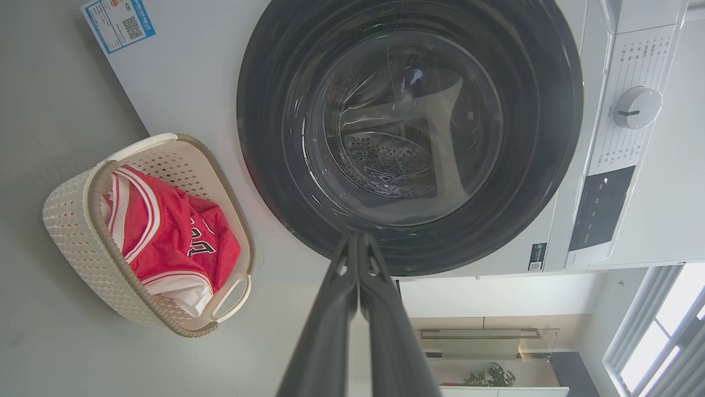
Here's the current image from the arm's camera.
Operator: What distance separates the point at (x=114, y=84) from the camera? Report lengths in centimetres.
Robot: 40.4 centimetres
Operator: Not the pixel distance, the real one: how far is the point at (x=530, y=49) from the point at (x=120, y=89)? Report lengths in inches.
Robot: 23.4 inches
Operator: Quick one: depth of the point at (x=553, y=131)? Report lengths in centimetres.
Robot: 33.6 centimetres
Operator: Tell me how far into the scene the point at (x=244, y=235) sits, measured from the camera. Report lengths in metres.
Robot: 0.504 metres
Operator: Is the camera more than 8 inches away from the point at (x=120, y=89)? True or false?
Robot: true
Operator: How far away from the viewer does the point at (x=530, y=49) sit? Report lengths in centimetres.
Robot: 30.9 centimetres
